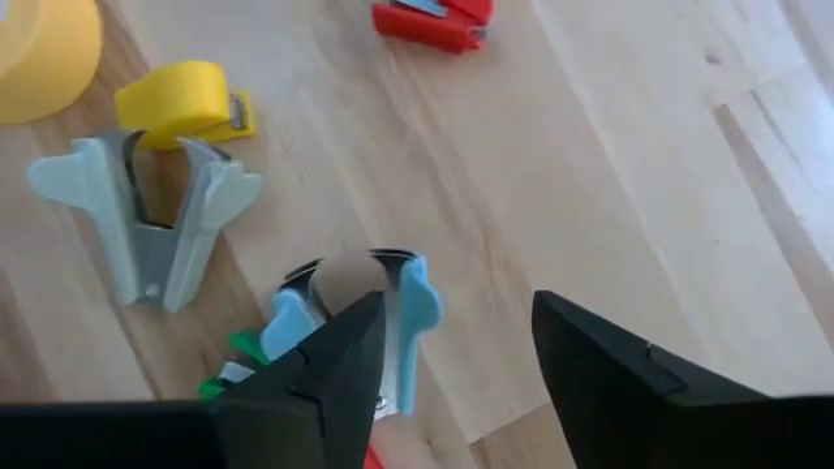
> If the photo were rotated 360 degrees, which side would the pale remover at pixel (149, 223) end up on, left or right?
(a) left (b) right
(a)
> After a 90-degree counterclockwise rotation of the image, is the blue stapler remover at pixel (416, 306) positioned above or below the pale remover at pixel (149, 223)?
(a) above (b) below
(a)
